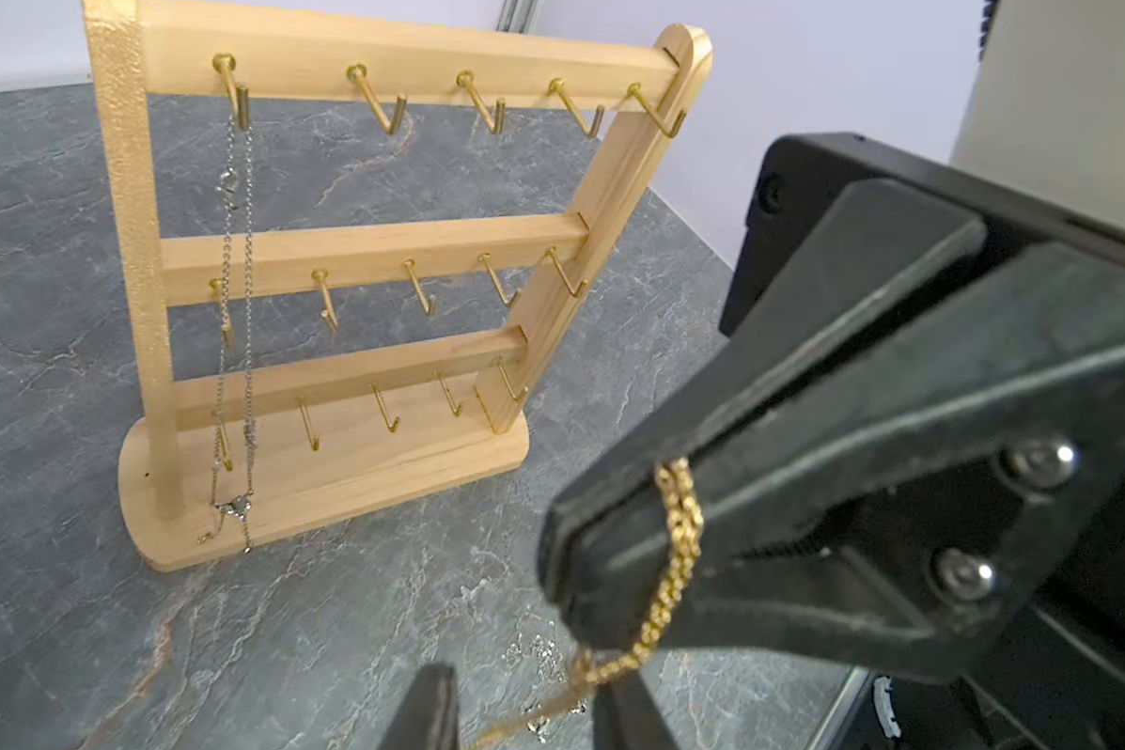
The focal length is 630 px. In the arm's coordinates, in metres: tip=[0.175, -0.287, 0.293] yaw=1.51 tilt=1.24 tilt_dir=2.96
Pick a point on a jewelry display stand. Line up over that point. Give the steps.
Jewelry display stand: pixel (367, 248)
Going straight down, the gripper lands at: (515, 695)
Gap right in the picture: about -0.035 m
Gap up in the picture: about 0.188 m
Picture right, in the arm's axes = (cos(yaw), sin(yaw)) = (cos(1.51), sin(1.51)) = (0.061, 0.998)
Picture up, in the arm's axes = (-sin(yaw), cos(yaw)) = (-0.998, 0.061)
Move = gap right * picture right + gap up * picture up = -0.035 * (0.061, 0.998) + 0.188 * (-0.998, 0.061) = (-0.190, -0.023) m
Goal = tip + move = (0.175, -0.287) + (-0.190, -0.023) = (-0.015, -0.310) m
Distance to move = sqrt((-0.190)^2 + (-0.023)^2) = 0.191 m
Already lined up (within 0.02 m)? 0.191 >= 0.02, so no
